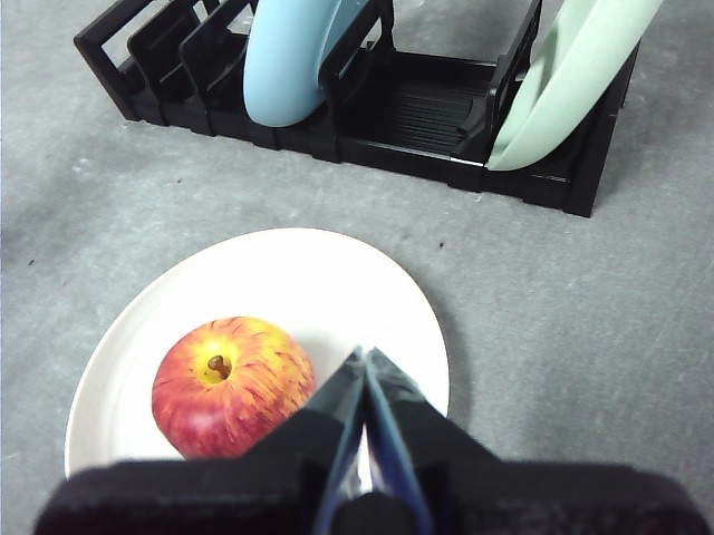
Measure the straight-line distance from point column 478, row 225 to point column 655, row 224. I need it in cm. Return JSON.
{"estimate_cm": 10.3}
Between point column 118, row 200 and point column 655, row 224, which is at greater depth? Return JSON.
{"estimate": "point column 118, row 200"}
Could you estimate how far point column 37, row 153 is from the camera, in cm? Return JSON.
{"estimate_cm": 44.6}
